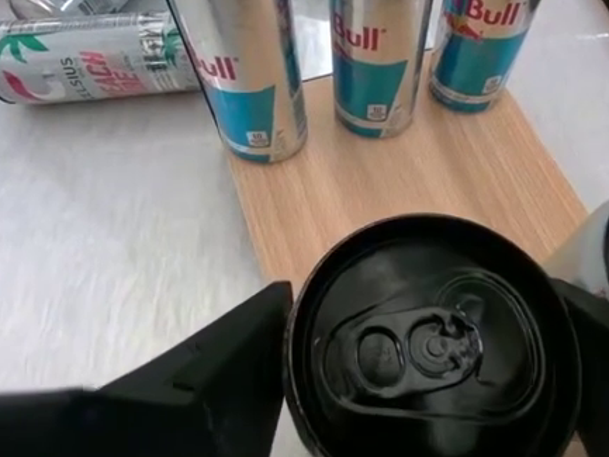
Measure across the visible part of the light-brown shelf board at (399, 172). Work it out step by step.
True span ≈ 19.6 cm
Endpoints: (240, 192), (547, 155)
Span in pixels = √((547 - 240)² + (192 - 155)²) = 309 px
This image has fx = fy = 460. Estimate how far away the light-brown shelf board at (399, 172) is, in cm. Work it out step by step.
Distance from the camera = focal length × true span / span in pixels = 460 × 19.6 / 309 = 29.2 cm
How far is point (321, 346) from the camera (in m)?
0.092
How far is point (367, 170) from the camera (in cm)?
28.6
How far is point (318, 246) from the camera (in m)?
0.263
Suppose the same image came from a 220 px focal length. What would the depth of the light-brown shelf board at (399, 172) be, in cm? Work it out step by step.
Distance from the camera = focal length × true span / span in pixels = 220 × 19.6 / 309 = 14.0 cm
